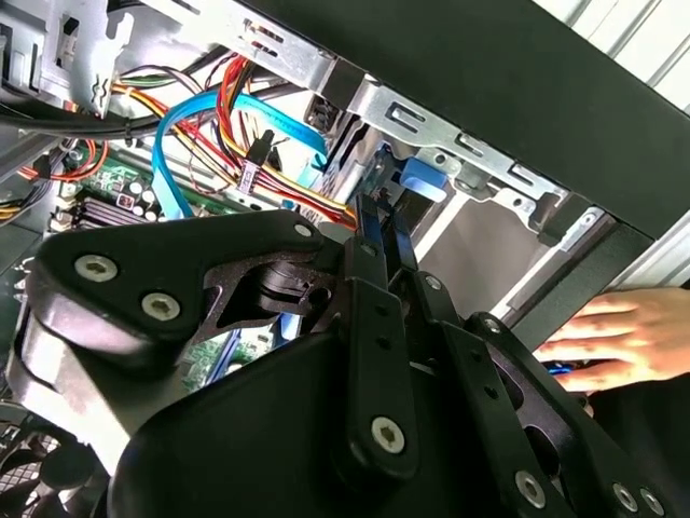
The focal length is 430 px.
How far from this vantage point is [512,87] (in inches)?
4.80

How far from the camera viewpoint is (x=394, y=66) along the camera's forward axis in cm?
11.8

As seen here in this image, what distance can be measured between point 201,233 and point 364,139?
103 millimetres

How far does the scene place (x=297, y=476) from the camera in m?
0.061

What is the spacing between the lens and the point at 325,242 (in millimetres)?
121

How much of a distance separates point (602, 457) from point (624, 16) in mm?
295

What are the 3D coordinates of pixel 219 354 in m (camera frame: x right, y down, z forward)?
(-0.118, 0.092, 0.403)

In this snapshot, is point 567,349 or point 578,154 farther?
point 567,349

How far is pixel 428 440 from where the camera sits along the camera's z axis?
0.078 meters

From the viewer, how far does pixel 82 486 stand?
0.326m

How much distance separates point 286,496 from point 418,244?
5.04 inches

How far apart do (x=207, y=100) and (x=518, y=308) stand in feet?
0.490

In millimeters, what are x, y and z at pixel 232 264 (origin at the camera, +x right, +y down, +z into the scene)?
(-24, 2, 91)

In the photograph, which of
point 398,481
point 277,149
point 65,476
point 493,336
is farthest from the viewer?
point 65,476

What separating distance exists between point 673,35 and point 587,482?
1.044 ft

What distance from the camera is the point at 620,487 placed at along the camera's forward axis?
82 mm

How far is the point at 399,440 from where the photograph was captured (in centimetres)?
6.6

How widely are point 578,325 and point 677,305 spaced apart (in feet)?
0.285

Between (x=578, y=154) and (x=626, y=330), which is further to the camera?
(x=626, y=330)

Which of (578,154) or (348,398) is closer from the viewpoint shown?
(348,398)

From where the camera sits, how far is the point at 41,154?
0.252m

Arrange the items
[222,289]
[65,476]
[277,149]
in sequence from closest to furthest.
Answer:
[222,289], [277,149], [65,476]

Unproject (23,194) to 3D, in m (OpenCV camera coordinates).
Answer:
(-0.232, -0.045, 0.305)
